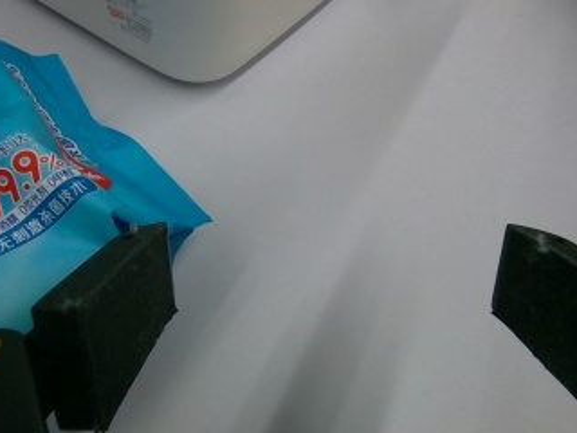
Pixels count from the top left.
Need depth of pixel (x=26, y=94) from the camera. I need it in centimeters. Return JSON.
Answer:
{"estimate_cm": 12.4}
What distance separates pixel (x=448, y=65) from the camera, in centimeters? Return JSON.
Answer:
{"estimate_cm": 27.8}
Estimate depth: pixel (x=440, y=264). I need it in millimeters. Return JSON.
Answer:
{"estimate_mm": 190}
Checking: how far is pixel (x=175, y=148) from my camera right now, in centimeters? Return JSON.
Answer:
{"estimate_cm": 19.9}
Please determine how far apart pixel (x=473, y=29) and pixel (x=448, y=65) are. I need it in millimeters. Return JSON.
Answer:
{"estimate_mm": 64}
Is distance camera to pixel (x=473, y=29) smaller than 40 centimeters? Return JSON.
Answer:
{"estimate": true}
